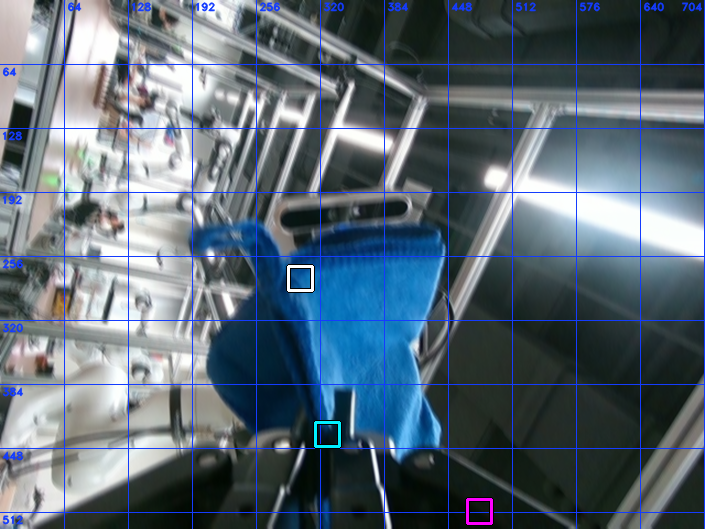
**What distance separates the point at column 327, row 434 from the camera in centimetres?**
12.8

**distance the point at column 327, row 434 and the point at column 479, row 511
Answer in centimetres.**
5.1

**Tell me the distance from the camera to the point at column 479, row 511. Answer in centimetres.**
9.1

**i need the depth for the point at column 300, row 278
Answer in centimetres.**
14.0

